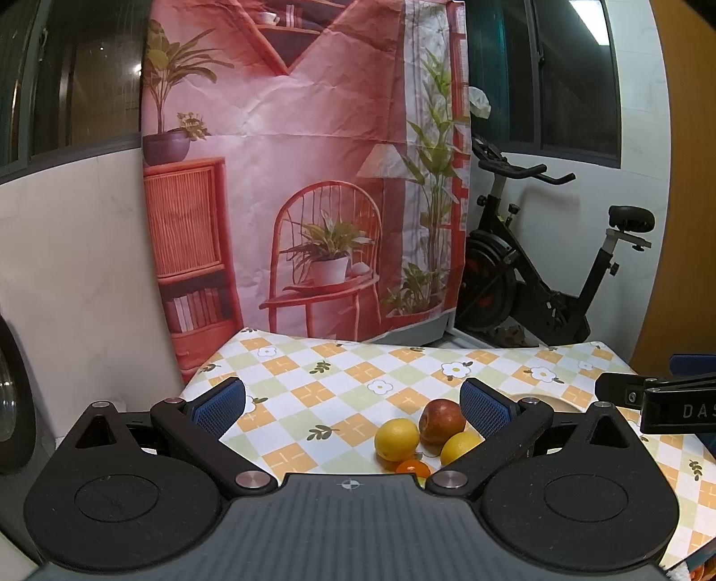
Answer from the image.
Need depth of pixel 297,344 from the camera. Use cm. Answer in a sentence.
The image puts pixel 297,344 at a depth of 61.7 cm.
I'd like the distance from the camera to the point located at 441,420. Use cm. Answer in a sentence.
The point located at 441,420 appears at a camera distance of 36.4 cm.
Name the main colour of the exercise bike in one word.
Black
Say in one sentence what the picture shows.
A black gripper reaches towards a small group of fruit on a table with a patterned cloth, with a printed backdrop and an exercise bike behind it.
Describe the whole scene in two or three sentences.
Several pieces of fruit sit together on a table covered with a checked, flower-patterned cloth, just beyond the jaws of a gripper. Behind the table hangs a pinkish-red printed backdrop showing a chair, shelves and potted plants. An exercise bike stands to the right of the backdrop, under a dark window.
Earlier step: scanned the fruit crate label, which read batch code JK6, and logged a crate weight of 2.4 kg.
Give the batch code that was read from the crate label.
Batch code JK6
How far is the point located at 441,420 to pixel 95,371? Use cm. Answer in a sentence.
The point located at 441,420 and pixel 95,371 are 109.7 cm apart.
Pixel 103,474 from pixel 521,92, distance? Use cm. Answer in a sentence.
The actual distance between pixel 103,474 and pixel 521,92 is close to 191.9 cm.
